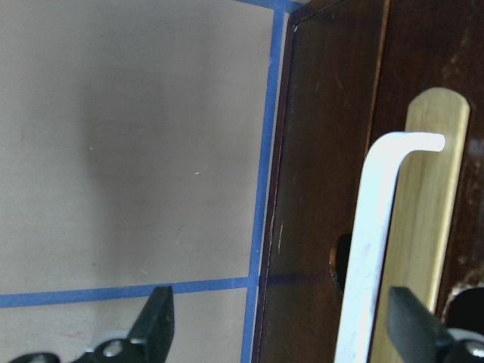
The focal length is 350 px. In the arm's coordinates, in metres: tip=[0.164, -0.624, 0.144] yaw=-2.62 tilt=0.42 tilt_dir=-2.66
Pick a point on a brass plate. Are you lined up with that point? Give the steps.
Brass plate: at (439, 227)
Spot straight below the gripper: (193, 192)
Offset right in the image: about 0.068 m
Offset up in the image: about 0.016 m (measured parallel to the ground, though from here the point appears below the landing spot)
Image right, in the arm's axes = (cos(yaw), sin(yaw)) = (cos(-2.62), sin(-2.62)) = (-0.867, -0.498)
Image up, in the arm's axes = (-sin(yaw), cos(yaw)) = (0.498, -0.867)
Move = offset right * image right + offset up * image up = 0.068 * (-0.867, -0.498) + 0.016 * (0.498, -0.867) = (-0.051, -0.048) m
New position = tip + move = (0.164, -0.624) + (-0.051, -0.048) = (0.113, -0.672) m
Distance to move = sqrt((-0.051)^2 + (-0.048)^2) = 0.070 m
Lined up (within 0.02 m)? 0.070 >= 0.02, so no
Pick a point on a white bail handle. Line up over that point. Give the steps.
White bail handle: at (379, 227)
Spot straight below the gripper: (193, 192)
Offset right in the image: about 0.044 m
Offset up in the image: about 0.017 m (measured parallel to the ground, though from here the point appears below the landing spot)
Image right, in the arm's axes = (cos(yaw), sin(yaw)) = (cos(-2.62), sin(-2.62)) = (-0.867, -0.498)
Image up, in the arm's axes = (-sin(yaw), cos(yaw)) = (0.498, -0.867)
Move = offset right * image right + offset up * image up = 0.044 * (-0.867, -0.498) + 0.017 * (0.498, -0.867) = (-0.030, -0.037) m
New position = tip + move = (0.164, -0.624) + (-0.030, -0.037) = (0.134, -0.661) m
Distance to move = sqrt((-0.030)^2 + (-0.037)^2) = 0.048 m
Lined up before moving (within 0.02 m)? 0.048 >= 0.02, so no
